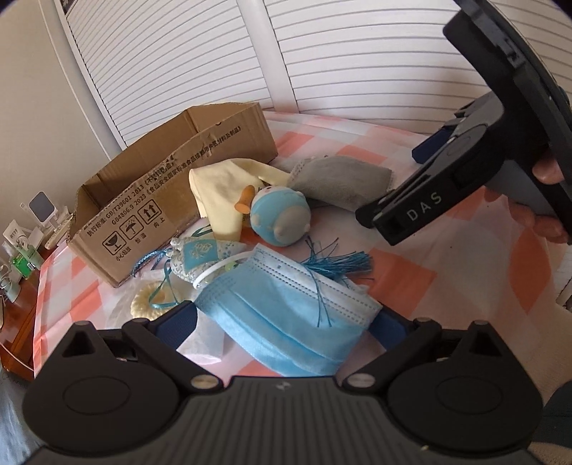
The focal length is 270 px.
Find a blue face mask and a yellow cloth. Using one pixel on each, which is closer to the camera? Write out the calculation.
Blue face mask: at (269, 304), depth ≈ 13.5 cm
Yellow cloth: at (217, 184), depth ≈ 22.2 cm
Compare the depths: 13.5 < 22.2
Closer to the camera: blue face mask
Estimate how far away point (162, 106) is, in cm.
65.5
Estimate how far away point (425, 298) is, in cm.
14.3
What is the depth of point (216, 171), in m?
0.227
